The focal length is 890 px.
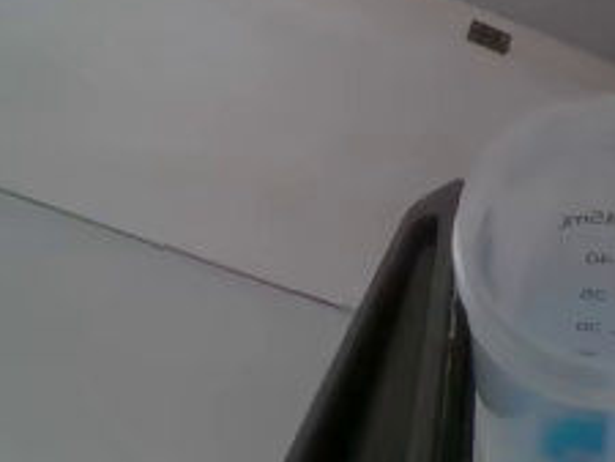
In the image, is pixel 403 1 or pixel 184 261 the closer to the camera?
pixel 403 1

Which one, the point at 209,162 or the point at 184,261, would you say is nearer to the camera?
the point at 209,162

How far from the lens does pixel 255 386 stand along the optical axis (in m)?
1.128

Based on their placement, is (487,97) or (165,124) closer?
(487,97)

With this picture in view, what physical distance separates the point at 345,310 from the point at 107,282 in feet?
0.944

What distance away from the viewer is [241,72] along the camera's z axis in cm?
96.3

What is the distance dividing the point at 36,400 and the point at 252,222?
13.36 inches

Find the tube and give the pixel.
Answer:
[602,334]

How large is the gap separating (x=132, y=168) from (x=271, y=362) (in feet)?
0.932

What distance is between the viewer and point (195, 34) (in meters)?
0.952

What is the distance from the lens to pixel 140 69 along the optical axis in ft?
3.267

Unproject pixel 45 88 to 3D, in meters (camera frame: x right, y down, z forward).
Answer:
(-0.276, -0.154, 1.045)

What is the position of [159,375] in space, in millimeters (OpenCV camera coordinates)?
(-173, 177, 1137)

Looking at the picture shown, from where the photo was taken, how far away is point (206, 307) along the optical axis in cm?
113.7

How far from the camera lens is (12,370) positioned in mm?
1148

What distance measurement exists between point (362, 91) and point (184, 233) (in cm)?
30.8

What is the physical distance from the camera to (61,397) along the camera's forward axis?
1143 mm

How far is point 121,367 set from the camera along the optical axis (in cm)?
114.0
